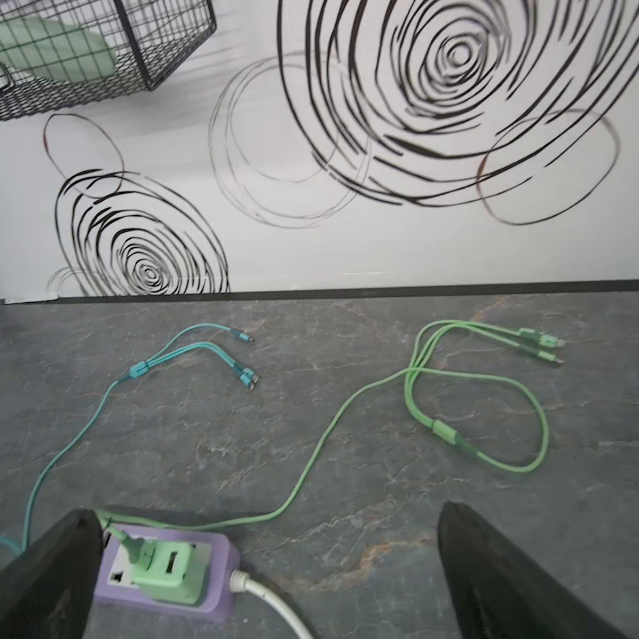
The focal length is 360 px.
If the green adapter at x=168, y=575 were moved farther out on its current side of the gripper, which way would it go in the image, left or right?
Answer:
Left
To push the purple power strip at x=115, y=590 toward the gripper, which side of it should your hand go on, right or left, as seen from the camera?
Answer:
Left
Would a leftward sideways sweep of the gripper, in the camera's view, be the direction that could clip the green adapter at x=168, y=575?
Answer:
Yes
